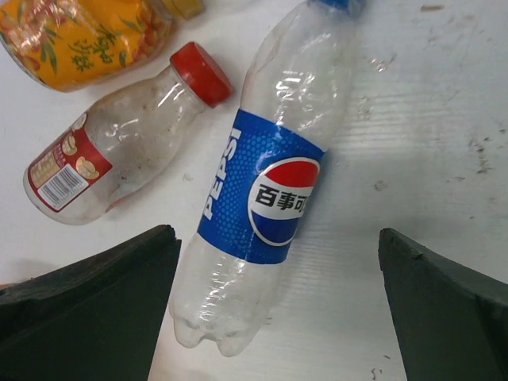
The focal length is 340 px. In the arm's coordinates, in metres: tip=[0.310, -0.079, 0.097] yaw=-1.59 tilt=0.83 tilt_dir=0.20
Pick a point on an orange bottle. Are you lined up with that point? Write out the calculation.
Orange bottle: pixel (73, 40)
Going straight down, the gripper lands at: (299, 217)
Error right in the picture ≈ -0.137 m
Error up in the picture ≈ 0.105 m
Picture right, in the arm's axes = (cos(yaw), sin(yaw)) = (cos(-1.59), sin(-1.59)) = (-0.019, -1.000)
Picture up, in the arm's axes = (-sin(yaw), cos(yaw)) = (1.000, -0.019)
Move = error right × picture right + error up × picture up = -0.137 × (-0.019, -1.000) + 0.105 × (1.000, -0.019) = (0.108, 0.135) m
Goal = tip + move = (0.310, -0.079) + (0.108, 0.135) = (0.418, 0.056) m
Length of the move = √(0.108² + 0.135²) = 0.173 m
Lined up (within 0.02 m)? 0.173 ≥ 0.02, so no
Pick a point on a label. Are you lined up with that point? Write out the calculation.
Label: pixel (269, 166)
Going straight down, the gripper lands at: (299, 217)
Error right in the picture ≈ -0.013 m
Error up in the picture ≈ 0.030 m
Picture right, in the arm's axes = (cos(yaw), sin(yaw)) = (cos(-1.59), sin(-1.59)) = (-0.019, -1.000)
Picture up, in the arm's axes = (-sin(yaw), cos(yaw)) = (1.000, -0.019)
Move = error right × picture right + error up × picture up = -0.013 × (-0.019, -1.000) + 0.030 × (1.000, -0.019) = (0.030, 0.012) m
Goal = tip + move = (0.310, -0.079) + (0.030, 0.012) = (0.340, -0.067) m
Length of the move = √(0.030² + 0.012²) = 0.032 m
Lined up (within 0.02 m)? 0.032 ≥ 0.02, so no
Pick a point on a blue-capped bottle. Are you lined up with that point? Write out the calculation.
Blue-capped bottle: pixel (288, 122)
Going straight down, the gripper lands at: (299, 217)
Error right in the picture ≈ -0.005 m
Error up in the picture ≈ 0.053 m
Picture right, in the arm's axes = (cos(yaw), sin(yaw)) = (cos(-1.59), sin(-1.59)) = (-0.019, -1.000)
Picture up, in the arm's axes = (-sin(yaw), cos(yaw)) = (1.000, -0.019)
Move = error right × picture right + error up × picture up = -0.005 × (-0.019, -1.000) + 0.053 × (1.000, -0.019) = (0.053, 0.004) m
Goal = tip + move = (0.310, -0.079) + (0.053, 0.004) = (0.363, -0.075) m
Length of the move = √(0.053² + 0.004²) = 0.053 m
Lined up (within 0.02 m)? 0.053 ≥ 0.02, so no
